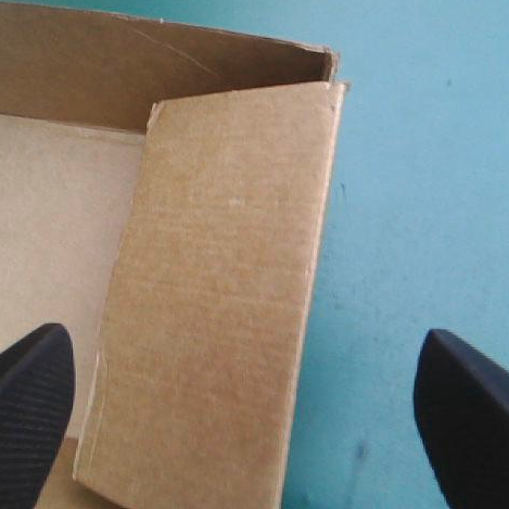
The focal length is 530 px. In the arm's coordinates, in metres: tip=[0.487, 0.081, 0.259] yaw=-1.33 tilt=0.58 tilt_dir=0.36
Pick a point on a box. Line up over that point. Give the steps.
Box: pixel (112, 175)
Going straight down, the gripper lands at: (262, 351)
Error right in the image ≈ -0.089 m
Error up in the image ≈ 0.098 m
Image right, in the arm's axes = (cos(yaw), sin(yaw)) = (cos(-1.33), sin(-1.33)) = (0.238, -0.971)
Image up, in the arm's axes = (-sin(yaw), cos(yaw)) = (0.971, 0.238)
Move = error right × image right + error up × image up = -0.089 × (0.238, -0.971) + 0.098 × (0.971, 0.238) = (0.074, 0.110) m
Goal = tip + move = (0.487, 0.081) + (0.074, 0.110) = (0.561, 0.191) m
Length of the move = √(0.074² + 0.110²) = 0.133 m
Lined up already (within 0.02 m)? 0.133 ≥ 0.02, so no
